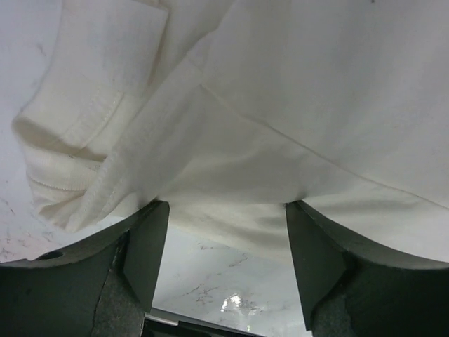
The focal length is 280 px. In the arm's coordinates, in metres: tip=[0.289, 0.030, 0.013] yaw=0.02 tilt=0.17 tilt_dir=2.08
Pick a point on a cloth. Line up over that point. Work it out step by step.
Cloth: pixel (311, 101)
Going straight down, the gripper lands at: (225, 202)
Gap right in the image ≈ 0.035 m
Gap up in the image ≈ 0.060 m
Image right, in the arm's axes = (cos(yaw), sin(yaw)) = (cos(0.02), sin(0.02)) = (1.000, 0.020)
Image up, in the arm's axes = (-sin(yaw), cos(yaw)) = (-0.020, 1.000)
Move = gap right · image right + gap up · image up = 0.035 · (1.000, 0.020) + 0.060 · (-0.020, 1.000) = (0.034, 0.061) m
Goal = tip + move = (0.289, 0.030) + (0.034, 0.061) = (0.323, 0.091) m
Distance to move = √(0.034² + 0.061²) = 0.070 m
Lined up before moving (within 0.02 m)? 0.070 ≥ 0.02, so no
